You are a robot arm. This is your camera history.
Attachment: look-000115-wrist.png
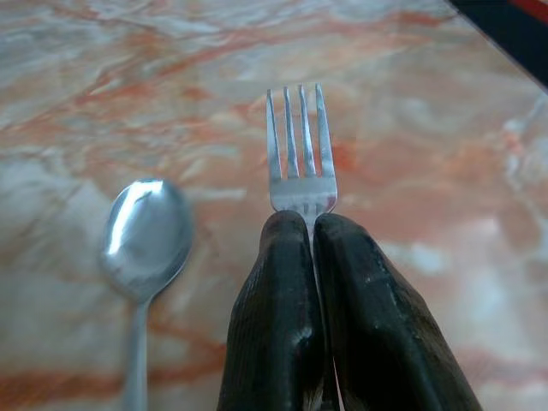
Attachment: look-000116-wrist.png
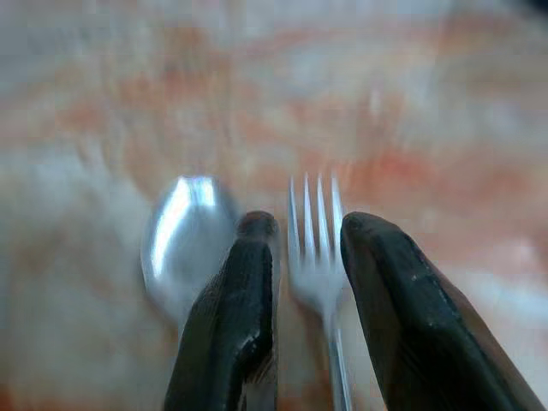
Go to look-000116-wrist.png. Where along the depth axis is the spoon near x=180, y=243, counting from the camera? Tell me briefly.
Its depth is about 13.3cm.
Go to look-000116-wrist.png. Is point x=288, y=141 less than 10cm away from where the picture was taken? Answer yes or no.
no
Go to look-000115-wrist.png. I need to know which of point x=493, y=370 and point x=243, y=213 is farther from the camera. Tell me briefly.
Point x=243, y=213 is the farther one.
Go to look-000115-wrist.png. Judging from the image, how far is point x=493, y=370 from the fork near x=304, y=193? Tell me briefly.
Straight line: 8.4cm.
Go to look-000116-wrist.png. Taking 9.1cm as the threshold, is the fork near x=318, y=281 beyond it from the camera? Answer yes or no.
yes
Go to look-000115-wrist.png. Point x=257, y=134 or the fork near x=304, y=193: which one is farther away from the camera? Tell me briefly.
That's point x=257, y=134.
